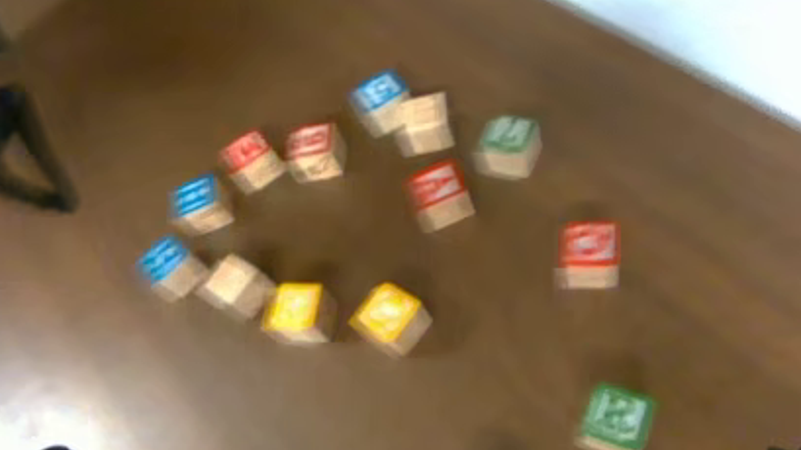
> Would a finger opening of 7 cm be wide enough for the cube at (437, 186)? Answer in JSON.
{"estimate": true}
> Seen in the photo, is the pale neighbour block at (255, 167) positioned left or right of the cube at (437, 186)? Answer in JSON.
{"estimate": "left"}
